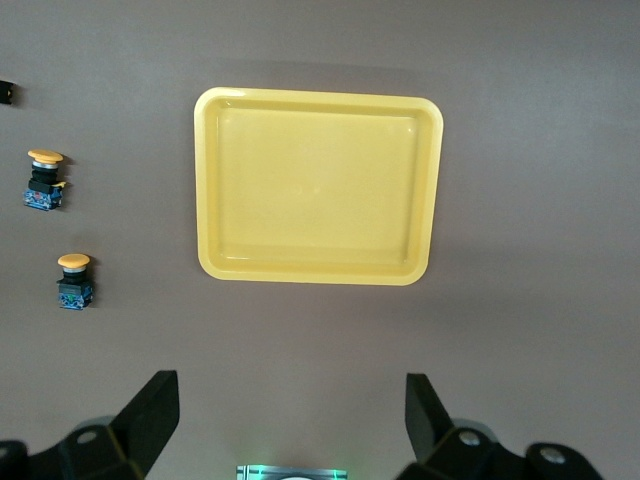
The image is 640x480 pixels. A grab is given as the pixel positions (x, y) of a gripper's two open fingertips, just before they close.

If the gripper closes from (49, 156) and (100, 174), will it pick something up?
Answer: No

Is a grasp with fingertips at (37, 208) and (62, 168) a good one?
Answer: No

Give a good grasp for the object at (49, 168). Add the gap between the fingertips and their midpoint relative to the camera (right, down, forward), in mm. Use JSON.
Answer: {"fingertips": [[23, 179], [74, 197]], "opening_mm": 72, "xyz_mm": [-389, -76, 546]}

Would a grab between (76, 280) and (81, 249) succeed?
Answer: No

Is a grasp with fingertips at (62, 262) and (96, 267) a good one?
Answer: Yes

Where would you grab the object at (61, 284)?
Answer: [[58, 276], [98, 281]]

